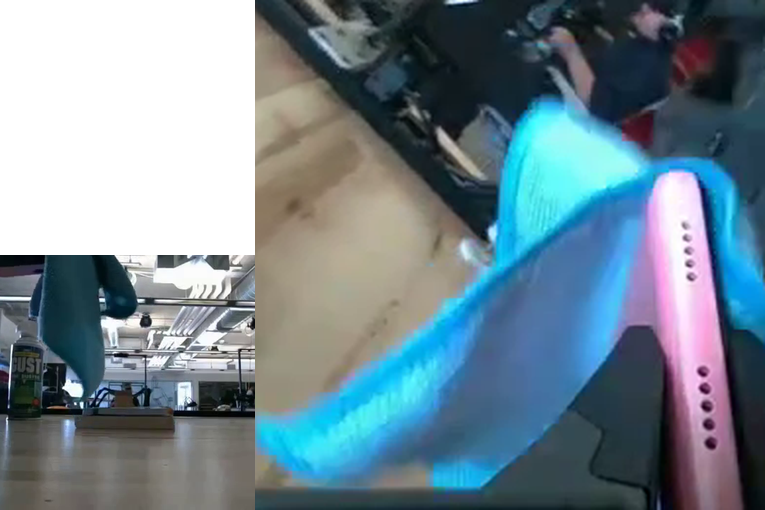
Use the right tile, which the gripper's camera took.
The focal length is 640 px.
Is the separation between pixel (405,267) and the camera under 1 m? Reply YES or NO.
YES
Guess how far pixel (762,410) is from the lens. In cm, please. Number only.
7
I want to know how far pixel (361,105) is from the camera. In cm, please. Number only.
71
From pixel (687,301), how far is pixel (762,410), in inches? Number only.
1
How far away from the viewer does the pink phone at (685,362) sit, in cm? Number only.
9
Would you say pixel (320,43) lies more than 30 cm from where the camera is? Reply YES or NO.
YES
